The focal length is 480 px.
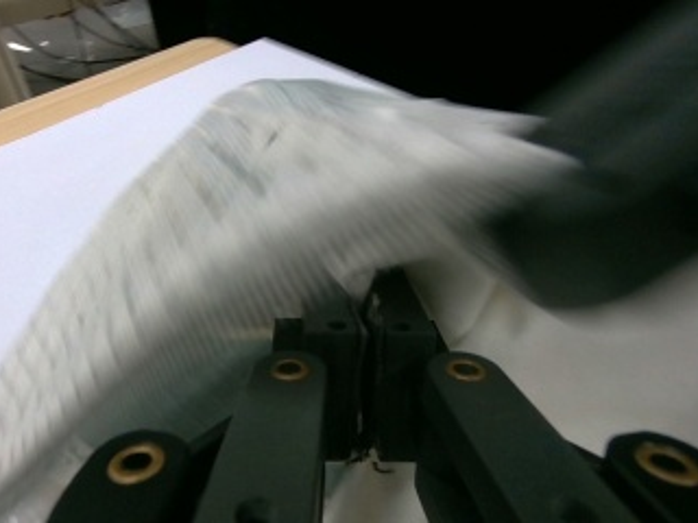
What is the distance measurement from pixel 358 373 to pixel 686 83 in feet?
0.229

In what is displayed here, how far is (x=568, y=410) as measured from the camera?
225mm

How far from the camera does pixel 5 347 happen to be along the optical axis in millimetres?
217

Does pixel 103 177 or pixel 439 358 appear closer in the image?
pixel 439 358

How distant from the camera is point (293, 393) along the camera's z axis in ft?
0.220

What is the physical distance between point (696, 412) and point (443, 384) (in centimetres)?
23.0

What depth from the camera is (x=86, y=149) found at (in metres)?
0.332

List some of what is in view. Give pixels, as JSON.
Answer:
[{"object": "fabric", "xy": [208, 251]}]

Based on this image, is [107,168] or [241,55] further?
[241,55]

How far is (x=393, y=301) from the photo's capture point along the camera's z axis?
0.092m

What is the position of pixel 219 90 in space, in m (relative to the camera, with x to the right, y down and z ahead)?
(-0.116, -0.153, 0.414)

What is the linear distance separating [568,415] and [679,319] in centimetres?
10.6

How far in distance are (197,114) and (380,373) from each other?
1.171ft

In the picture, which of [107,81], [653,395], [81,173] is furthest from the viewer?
[107,81]

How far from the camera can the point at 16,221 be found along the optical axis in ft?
0.904

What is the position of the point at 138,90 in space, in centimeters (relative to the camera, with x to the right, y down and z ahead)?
(-18.4, -15.0, 39.9)

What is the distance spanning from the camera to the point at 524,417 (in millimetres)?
64

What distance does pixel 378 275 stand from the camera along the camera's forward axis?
0.101 m
